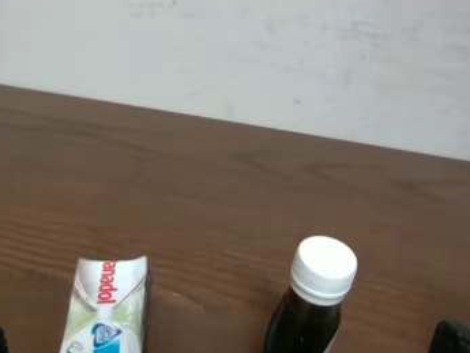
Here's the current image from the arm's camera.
With respect to the picture, does the white cap at 324,261 head down or up to reach the dark bottle? Format: JSON
=> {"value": "down"}
Determine whether the white cap at 324,261 must be displaced right or left in the image frame to align with the gripper. Format: JSON
=> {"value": "left"}
Is the robot hand farther left than the dark bottle? Format: JSON
=> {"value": true}
